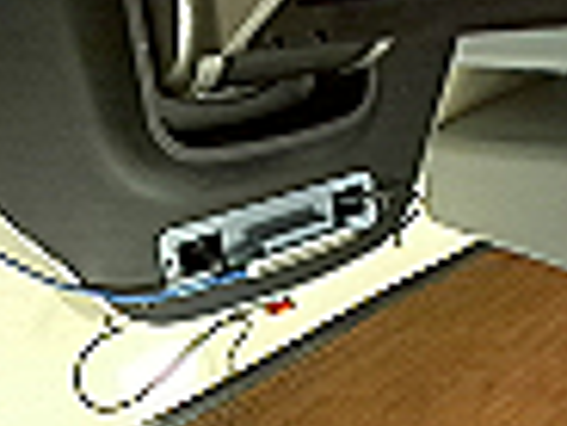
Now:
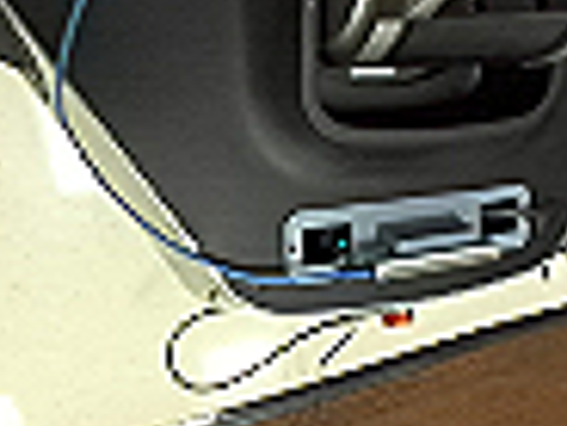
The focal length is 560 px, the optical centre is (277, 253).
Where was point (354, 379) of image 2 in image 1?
[264, 366]
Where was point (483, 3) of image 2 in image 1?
[282, 40]
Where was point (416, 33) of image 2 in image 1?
[238, 62]
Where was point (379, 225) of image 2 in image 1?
[244, 228]
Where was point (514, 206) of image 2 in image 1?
[360, 191]
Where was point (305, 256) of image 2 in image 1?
[182, 268]
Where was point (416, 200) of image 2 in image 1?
[273, 201]
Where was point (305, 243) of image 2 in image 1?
[181, 257]
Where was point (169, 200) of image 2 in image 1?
[40, 238]
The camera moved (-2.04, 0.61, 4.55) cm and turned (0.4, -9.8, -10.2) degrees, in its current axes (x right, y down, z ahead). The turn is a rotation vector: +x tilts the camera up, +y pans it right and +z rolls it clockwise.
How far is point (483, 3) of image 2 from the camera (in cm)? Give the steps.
In image 1: (282, 40)
Lens distortion: small
With the camera's turn undone = (282, 40) rotated by (-0.4, 9.8, 10.2) degrees = (417, 53)
Disparity in x = 417 − 483 = -66 px
Pixels from centre = 417 − 277 = 140 px
Depth = (focal length × move right − pixels from centre × move ahead) / disparity = (560 × (-2.04) − 140 × 4.55) / (-66) = (-1142.4 − 637) / (-66) = -1779.4 / (-66) = 27.0 cm
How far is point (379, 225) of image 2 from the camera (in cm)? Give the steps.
In image 1: (244, 228)
Lens distortion: small
With the camera's turn undone = (244, 228) rotated by (-0.4, 9.8, 10.2) degrees = (344, 235)
Disparity in x = 344 − 379 = -35 px
Pixels from centre = 344 − 277 = 67 px
Depth = (focal length × move right − pixels from centre × move ahead) / disparity = (560 × (-2.04) − 67 × 4.55) / (-35) = (-1142.4 − 304.85) / (-35) = -1447.25 / (-35) = 41.4 cm
